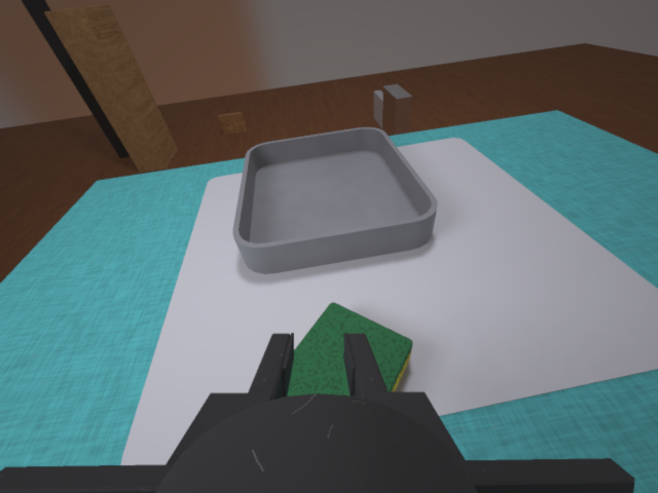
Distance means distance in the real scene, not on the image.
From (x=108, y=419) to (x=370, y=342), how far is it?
7.86 inches

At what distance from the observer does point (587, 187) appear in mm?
357

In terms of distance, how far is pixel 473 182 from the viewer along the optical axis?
1.272ft

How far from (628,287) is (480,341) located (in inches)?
5.73

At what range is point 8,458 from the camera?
0.198 meters

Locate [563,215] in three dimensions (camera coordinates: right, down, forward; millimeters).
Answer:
(264, -35, 324)

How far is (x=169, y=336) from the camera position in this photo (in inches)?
10.10

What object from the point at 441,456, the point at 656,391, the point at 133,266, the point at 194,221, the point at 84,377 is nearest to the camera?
the point at 441,456

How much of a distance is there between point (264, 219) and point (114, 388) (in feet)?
0.726

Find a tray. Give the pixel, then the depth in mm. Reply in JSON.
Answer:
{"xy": [329, 201], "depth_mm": 382}

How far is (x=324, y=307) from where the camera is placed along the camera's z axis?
0.263 m

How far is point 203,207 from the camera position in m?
0.408

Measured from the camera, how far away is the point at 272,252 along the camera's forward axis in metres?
0.280

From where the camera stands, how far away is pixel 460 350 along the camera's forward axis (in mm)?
221

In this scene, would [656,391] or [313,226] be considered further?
[313,226]

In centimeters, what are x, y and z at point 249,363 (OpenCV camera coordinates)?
(-6.4, 9.3, 23.1)

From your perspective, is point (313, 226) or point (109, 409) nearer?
point (109, 409)

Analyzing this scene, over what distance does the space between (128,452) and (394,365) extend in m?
0.187
